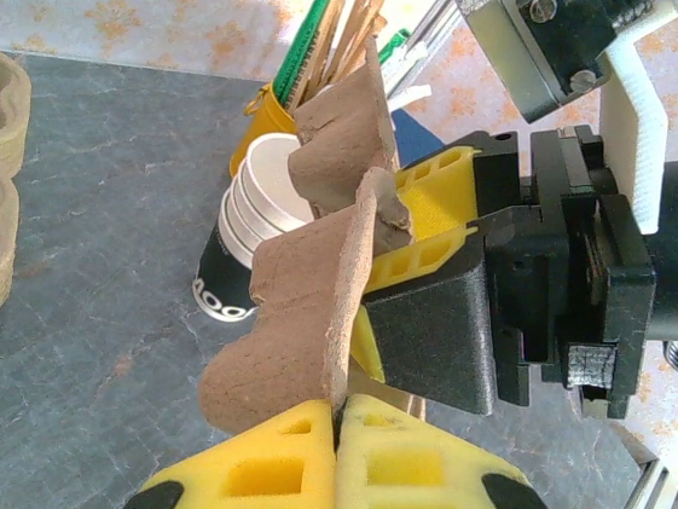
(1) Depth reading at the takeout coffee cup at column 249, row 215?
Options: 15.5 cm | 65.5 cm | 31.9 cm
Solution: 31.9 cm
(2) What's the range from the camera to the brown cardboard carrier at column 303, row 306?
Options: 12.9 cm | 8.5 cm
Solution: 12.9 cm
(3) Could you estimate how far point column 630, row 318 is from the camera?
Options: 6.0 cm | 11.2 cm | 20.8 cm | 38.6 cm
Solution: 11.2 cm
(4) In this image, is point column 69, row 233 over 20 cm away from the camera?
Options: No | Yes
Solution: Yes
